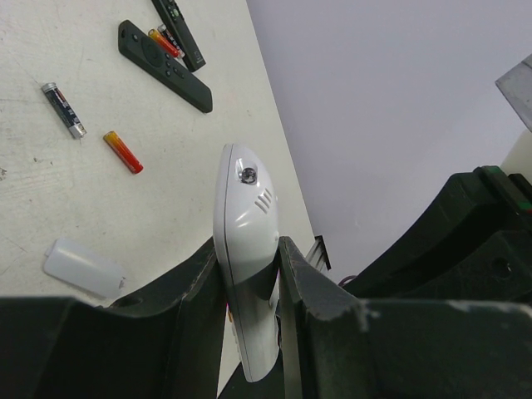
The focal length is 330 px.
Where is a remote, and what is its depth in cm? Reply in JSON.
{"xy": [137, 46], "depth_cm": 33.5}
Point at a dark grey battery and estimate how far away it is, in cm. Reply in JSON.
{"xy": [51, 91], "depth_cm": 24.1}
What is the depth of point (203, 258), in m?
0.111
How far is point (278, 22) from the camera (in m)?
0.751
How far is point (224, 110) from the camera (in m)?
0.516
